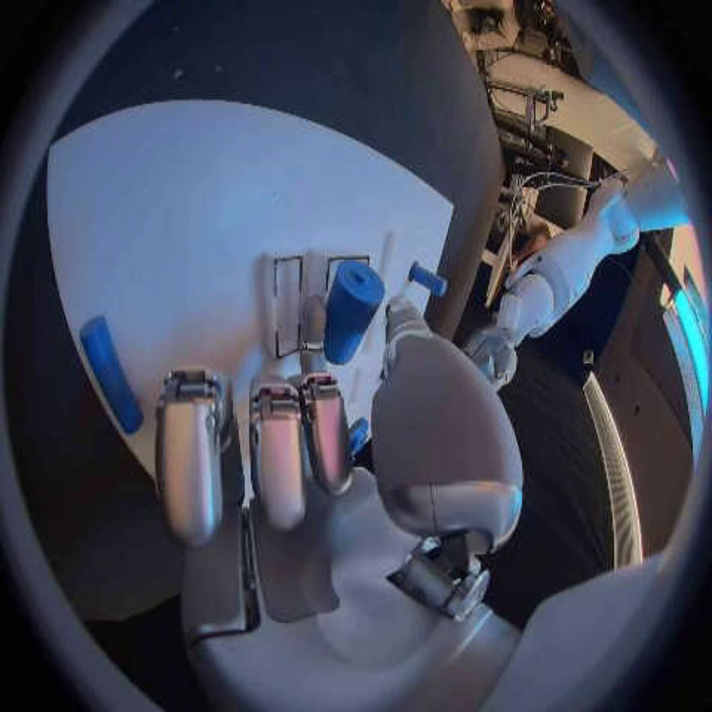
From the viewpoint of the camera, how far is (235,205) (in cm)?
8.1

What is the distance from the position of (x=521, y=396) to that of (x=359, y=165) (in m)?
1.90

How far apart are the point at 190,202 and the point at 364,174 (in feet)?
0.39

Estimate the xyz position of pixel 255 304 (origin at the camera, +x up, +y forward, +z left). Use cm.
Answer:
(2.5, 11.5, 6.0)

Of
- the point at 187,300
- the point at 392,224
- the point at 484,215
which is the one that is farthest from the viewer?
the point at 484,215

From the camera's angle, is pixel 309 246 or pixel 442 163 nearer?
pixel 309 246

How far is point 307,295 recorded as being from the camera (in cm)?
12.7

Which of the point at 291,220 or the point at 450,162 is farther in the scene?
the point at 450,162

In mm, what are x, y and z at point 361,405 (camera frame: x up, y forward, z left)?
(-61, 296, -14)

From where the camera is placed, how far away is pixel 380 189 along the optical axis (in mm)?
145

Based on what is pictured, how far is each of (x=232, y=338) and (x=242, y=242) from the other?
0.155 feet

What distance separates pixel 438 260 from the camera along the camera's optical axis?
28.2 centimetres

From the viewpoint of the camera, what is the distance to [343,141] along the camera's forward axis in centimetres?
10.5

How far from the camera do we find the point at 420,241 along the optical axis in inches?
8.78

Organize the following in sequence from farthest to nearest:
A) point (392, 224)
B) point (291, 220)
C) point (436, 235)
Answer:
1. point (436, 235)
2. point (392, 224)
3. point (291, 220)

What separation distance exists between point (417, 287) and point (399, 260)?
0.227 feet

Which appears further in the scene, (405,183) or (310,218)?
(405,183)

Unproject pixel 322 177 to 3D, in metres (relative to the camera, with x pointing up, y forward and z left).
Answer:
(0.091, 0.108, 0.019)

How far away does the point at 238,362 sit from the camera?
0.12m

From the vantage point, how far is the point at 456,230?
29.8cm

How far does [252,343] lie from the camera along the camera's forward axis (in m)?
0.12

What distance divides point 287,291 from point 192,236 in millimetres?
61

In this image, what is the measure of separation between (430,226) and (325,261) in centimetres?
18.0
